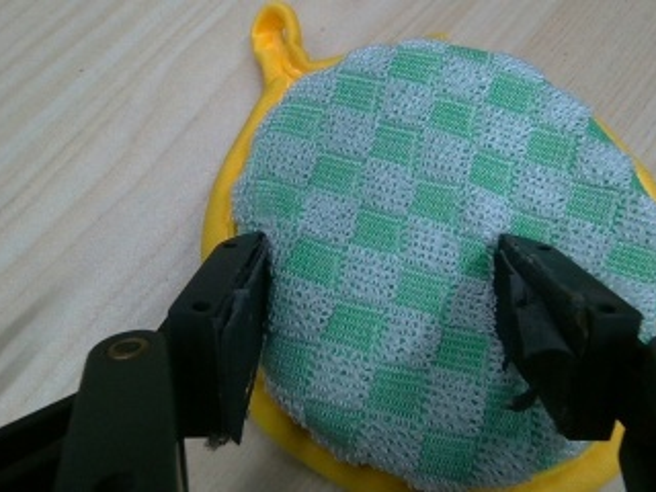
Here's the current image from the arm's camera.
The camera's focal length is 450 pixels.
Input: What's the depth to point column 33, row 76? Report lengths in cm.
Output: ~14.0 cm
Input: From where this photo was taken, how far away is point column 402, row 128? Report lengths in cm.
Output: ~10.7 cm
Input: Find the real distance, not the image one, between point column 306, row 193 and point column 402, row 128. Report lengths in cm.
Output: ~2.8 cm
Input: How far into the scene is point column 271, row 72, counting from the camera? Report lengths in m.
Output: ~0.135 m
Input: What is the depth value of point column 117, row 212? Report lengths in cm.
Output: ~13.0 cm
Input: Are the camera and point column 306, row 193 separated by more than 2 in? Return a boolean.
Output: True
